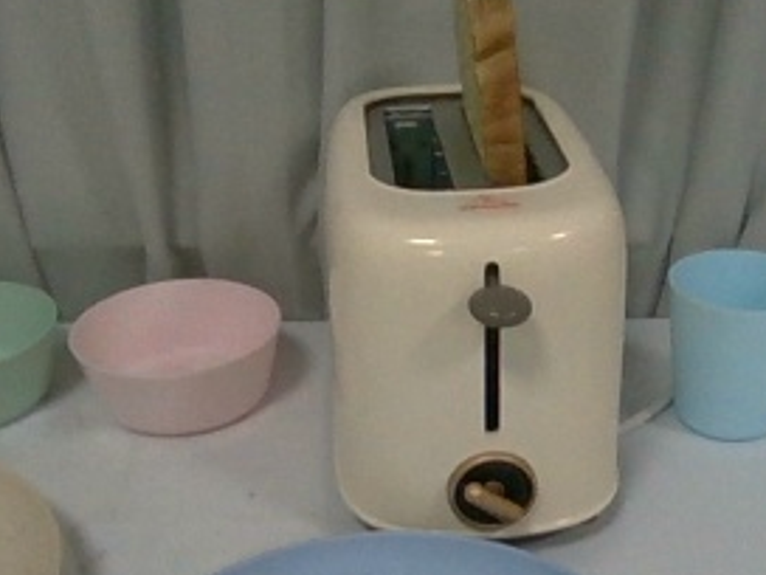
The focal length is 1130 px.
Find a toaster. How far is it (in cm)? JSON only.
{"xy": [471, 373], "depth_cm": 47.2}
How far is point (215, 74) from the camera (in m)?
0.62
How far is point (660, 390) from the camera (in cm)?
64.5
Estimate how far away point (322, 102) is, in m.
0.64
